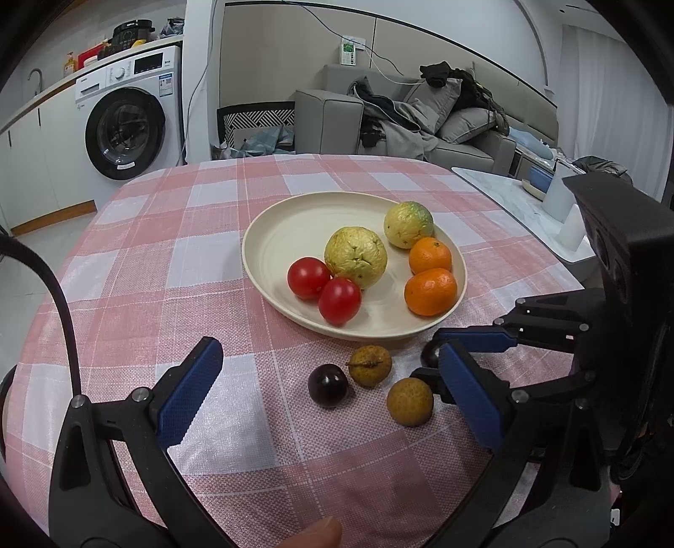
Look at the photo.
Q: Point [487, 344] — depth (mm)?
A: 143 millimetres
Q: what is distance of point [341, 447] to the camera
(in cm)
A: 11.8 centimetres
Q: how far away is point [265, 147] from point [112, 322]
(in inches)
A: 63.1 inches
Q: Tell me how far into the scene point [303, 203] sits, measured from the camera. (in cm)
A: 28.1 centimetres
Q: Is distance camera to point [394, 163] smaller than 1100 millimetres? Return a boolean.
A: true
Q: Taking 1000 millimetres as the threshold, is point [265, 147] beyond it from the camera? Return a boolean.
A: true
